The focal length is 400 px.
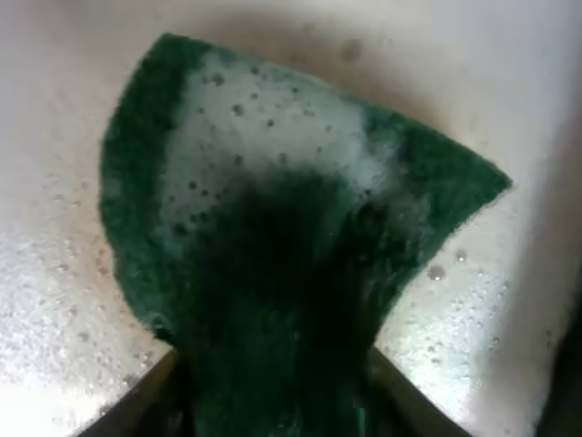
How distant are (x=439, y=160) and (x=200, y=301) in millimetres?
59

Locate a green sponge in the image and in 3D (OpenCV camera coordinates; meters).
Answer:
(275, 206), at (-0.003, -0.002, 0.083)

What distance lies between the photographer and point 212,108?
0.263 feet

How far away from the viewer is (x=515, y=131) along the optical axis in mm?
98

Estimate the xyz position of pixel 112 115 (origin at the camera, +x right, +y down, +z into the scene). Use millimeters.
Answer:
(-38, -22, 82)

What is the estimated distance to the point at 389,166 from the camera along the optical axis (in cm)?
8.5

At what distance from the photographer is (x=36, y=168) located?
84 millimetres

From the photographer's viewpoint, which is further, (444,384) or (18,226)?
(444,384)

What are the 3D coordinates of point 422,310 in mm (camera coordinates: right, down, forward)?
(35, 24, 105)

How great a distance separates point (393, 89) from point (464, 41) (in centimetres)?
1.9

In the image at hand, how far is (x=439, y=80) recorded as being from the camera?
0.092m

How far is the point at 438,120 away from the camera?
0.309 ft

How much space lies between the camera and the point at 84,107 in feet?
0.273

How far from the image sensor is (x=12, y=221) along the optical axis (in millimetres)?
86

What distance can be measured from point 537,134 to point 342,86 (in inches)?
2.00

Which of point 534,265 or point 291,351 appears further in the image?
point 534,265

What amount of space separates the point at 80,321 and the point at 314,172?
0.066m
